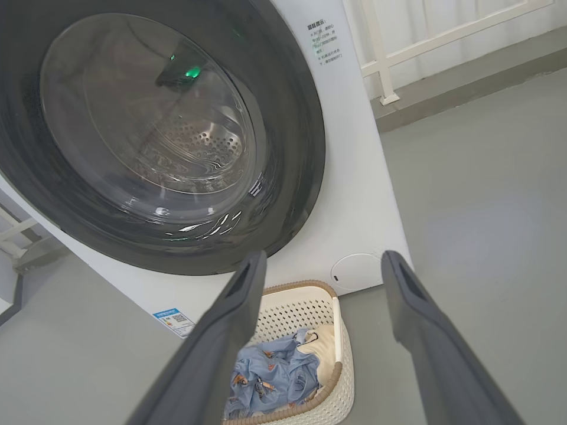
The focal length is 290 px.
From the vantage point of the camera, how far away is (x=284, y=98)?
336 millimetres

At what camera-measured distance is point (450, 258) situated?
577 mm

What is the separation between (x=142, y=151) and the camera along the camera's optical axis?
479 millimetres

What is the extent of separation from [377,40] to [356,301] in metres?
0.937

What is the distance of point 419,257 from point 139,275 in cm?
57.1

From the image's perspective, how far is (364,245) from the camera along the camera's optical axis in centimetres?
51.9

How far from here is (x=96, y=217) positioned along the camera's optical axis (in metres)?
0.498

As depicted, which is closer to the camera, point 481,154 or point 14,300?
point 481,154

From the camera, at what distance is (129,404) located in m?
0.656

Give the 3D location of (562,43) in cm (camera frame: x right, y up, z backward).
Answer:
(104.7, 63.9, -95.3)

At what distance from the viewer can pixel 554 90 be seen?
870 mm

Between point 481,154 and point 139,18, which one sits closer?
point 139,18

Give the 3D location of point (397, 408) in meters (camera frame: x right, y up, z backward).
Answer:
(0.173, -0.300, -0.426)

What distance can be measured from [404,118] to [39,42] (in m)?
1.085

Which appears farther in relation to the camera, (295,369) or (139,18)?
(295,369)

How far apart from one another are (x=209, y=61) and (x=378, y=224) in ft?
1.134

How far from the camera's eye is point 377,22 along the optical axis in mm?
984
